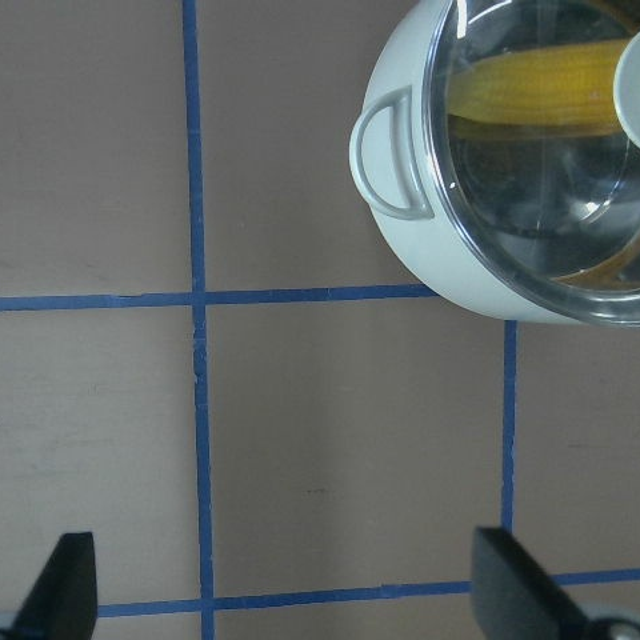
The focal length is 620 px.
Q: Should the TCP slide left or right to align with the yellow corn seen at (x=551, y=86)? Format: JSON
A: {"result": "right"}
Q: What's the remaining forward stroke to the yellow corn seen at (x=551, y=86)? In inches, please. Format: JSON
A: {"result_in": 9.0}
